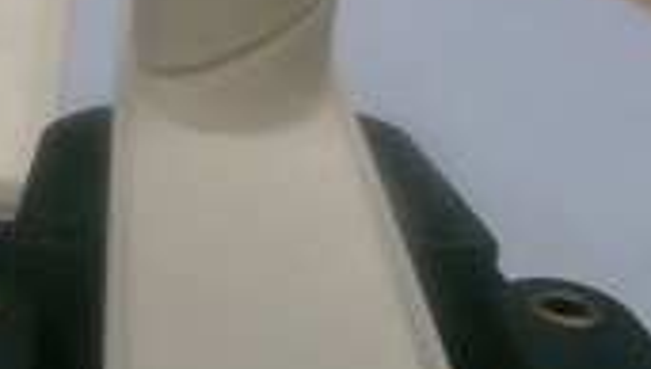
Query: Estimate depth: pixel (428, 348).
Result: 7.4 centimetres
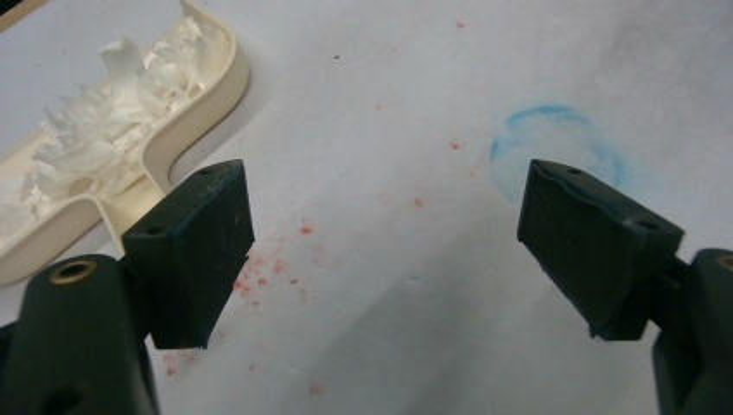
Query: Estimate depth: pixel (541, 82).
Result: 15.9 centimetres
